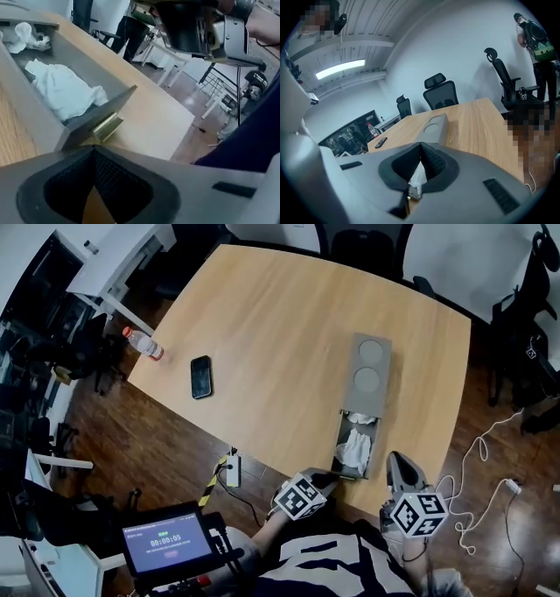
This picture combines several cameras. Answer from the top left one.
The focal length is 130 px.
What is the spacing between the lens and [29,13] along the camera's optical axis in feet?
0.443

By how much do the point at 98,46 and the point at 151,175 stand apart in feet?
1.382

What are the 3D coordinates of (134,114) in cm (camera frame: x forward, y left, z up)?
(22.5, 0.9, -0.4)

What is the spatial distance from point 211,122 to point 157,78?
60.07 inches

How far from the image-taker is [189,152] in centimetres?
182.9

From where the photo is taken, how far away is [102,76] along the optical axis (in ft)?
0.574

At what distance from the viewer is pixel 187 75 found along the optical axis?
4.986 m

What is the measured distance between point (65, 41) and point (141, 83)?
212mm

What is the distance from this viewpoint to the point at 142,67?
3294mm

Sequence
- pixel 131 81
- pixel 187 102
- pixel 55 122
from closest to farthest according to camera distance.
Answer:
pixel 55 122, pixel 131 81, pixel 187 102

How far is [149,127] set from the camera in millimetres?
225

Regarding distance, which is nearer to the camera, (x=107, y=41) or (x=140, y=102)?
(x=140, y=102)

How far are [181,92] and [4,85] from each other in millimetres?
3417

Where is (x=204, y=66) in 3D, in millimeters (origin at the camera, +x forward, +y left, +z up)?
(4714, -2351, 1478)

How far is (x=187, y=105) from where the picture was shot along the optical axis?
2894 millimetres

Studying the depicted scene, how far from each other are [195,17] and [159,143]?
0.180 meters

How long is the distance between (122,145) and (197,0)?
0.191 metres

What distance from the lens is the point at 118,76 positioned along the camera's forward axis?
0.296 metres

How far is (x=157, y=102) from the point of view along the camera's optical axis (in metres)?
0.312

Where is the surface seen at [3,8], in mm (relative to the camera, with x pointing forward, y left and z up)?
(100, 213, 167)

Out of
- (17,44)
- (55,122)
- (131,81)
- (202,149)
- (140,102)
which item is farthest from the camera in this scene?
(202,149)

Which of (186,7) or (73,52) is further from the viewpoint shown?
(73,52)

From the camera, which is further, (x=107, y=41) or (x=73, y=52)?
(x=107, y=41)
